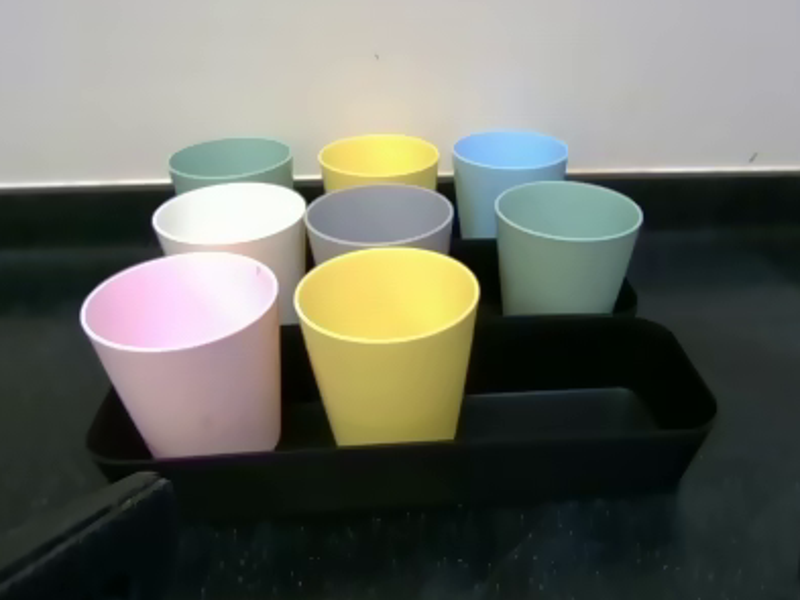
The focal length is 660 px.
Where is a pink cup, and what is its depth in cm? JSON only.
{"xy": [178, 316], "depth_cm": 29.0}
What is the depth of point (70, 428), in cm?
32.7
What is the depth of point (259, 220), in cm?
35.2
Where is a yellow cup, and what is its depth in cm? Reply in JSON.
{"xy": [385, 302], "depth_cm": 29.7}
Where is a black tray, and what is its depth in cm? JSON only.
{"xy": [589, 401], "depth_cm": 34.7}
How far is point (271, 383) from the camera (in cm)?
28.1
